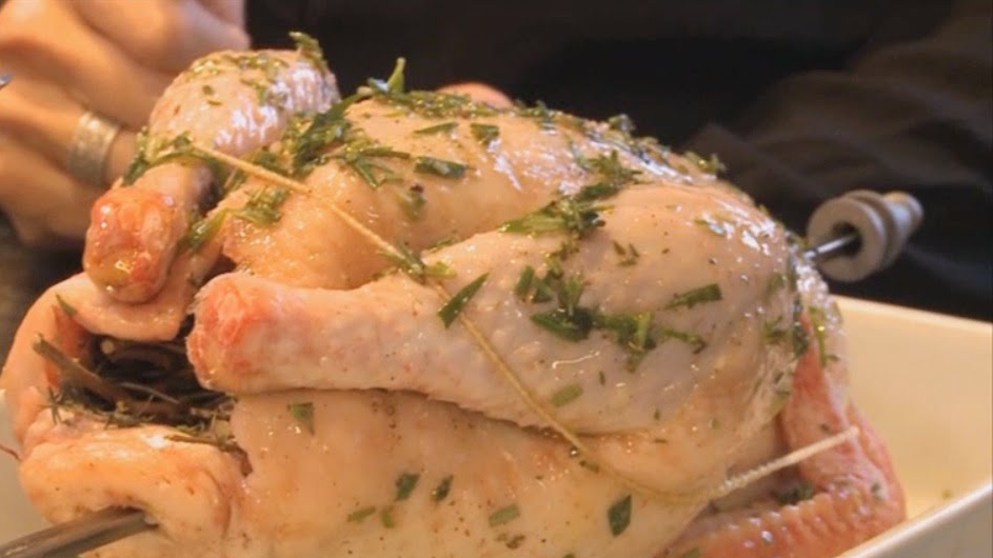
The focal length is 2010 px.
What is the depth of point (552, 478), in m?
0.576
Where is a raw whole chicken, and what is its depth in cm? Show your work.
Pixel: (438, 371)
Edges: (26, 317), (876, 438)
Span in the image = √((876 − 26)² + (438 − 317)²) = 859 px
Actual span ≈ 24.6 cm
Distance = focal length × actual span ÷ span in the image = 2010 × 24.6 ÷ 859 = 57.6 cm
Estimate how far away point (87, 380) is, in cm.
58.1
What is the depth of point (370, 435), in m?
0.551
